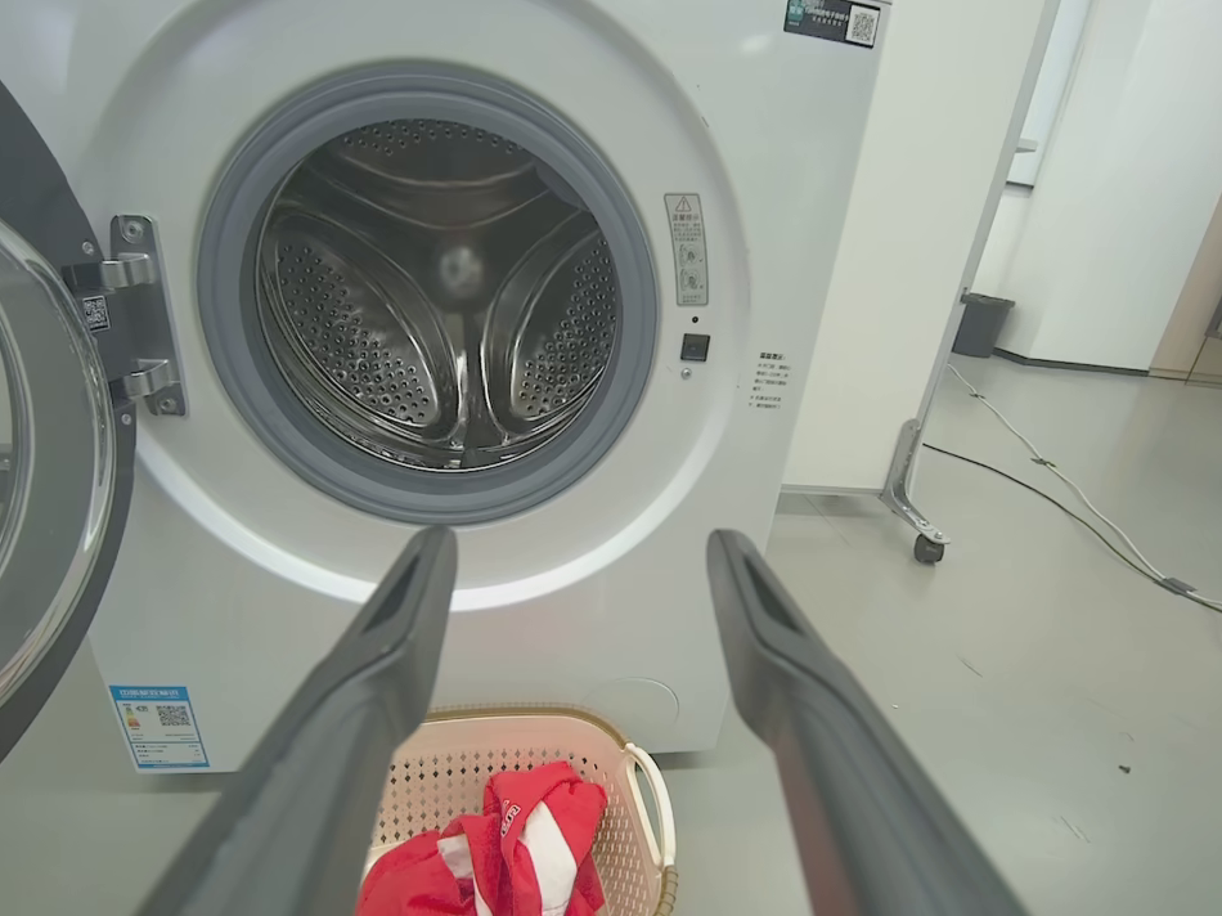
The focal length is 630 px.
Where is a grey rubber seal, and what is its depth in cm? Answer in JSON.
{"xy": [218, 302], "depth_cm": 45.0}
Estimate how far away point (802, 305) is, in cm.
48.4
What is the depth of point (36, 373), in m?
0.312
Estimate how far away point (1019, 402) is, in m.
2.466
